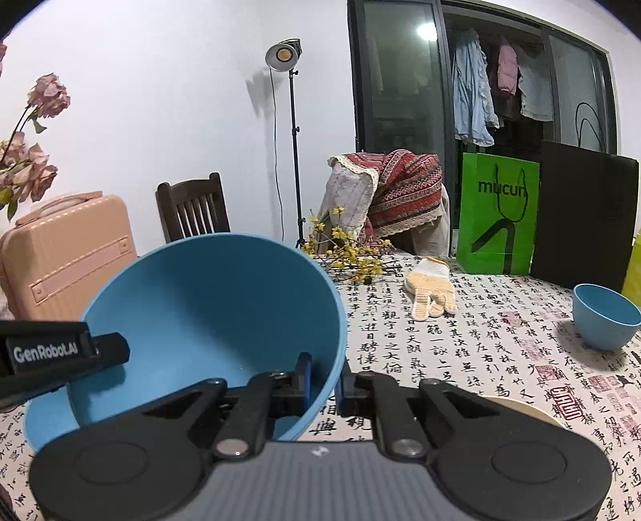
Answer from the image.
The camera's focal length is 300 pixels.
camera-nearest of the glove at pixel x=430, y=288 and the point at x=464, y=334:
point at x=464, y=334
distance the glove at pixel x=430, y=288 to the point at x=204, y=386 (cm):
51.4
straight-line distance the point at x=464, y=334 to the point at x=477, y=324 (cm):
4.6
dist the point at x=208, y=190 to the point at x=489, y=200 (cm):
108.2
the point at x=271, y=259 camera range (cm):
17.8
